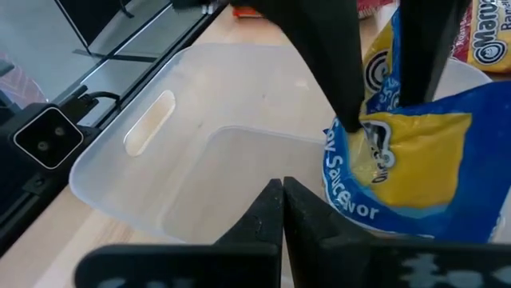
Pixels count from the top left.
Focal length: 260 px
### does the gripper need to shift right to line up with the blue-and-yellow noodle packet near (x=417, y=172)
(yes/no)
yes

